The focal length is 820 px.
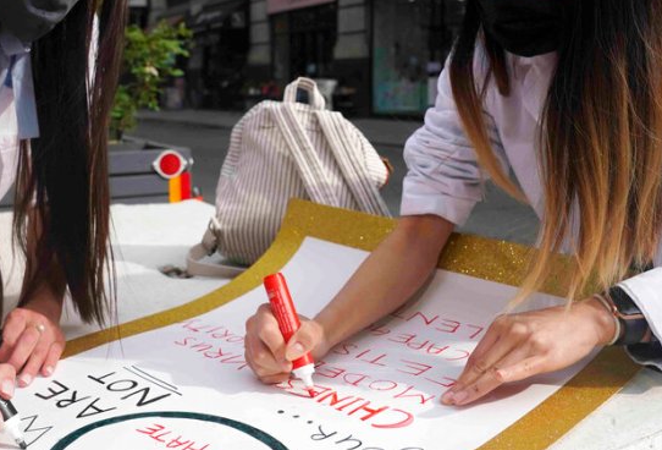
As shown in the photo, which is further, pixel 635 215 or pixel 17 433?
pixel 635 215

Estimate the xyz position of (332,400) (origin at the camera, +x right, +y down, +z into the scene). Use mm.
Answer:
(1, 221, 1051)

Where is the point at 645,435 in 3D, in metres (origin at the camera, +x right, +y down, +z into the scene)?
(0.33, 0.22, 0.92)

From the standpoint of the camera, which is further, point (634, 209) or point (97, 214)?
point (97, 214)

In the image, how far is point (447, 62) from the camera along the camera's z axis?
1350 millimetres

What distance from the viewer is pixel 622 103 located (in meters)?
1.07

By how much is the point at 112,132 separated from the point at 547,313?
3412 millimetres

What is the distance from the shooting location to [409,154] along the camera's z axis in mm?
1443

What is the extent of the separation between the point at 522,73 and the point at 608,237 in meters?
0.34

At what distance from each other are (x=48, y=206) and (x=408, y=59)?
13.8m

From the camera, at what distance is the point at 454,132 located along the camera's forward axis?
141cm

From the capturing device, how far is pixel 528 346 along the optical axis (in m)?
0.99

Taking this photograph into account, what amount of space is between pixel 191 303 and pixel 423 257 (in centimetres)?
41

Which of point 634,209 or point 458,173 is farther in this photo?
point 458,173

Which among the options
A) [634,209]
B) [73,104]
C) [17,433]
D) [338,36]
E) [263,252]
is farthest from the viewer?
[338,36]

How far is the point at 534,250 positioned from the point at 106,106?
2.43 ft

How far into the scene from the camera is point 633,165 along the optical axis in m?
1.09

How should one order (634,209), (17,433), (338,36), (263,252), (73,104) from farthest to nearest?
1. (338,36)
2. (263,252)
3. (73,104)
4. (634,209)
5. (17,433)

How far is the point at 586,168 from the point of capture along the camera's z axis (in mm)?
1095

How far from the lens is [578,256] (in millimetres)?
1102

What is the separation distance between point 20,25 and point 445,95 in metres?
0.71

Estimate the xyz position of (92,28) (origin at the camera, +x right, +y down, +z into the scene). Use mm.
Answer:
(-420, -345, 1403)

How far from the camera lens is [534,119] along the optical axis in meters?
1.29
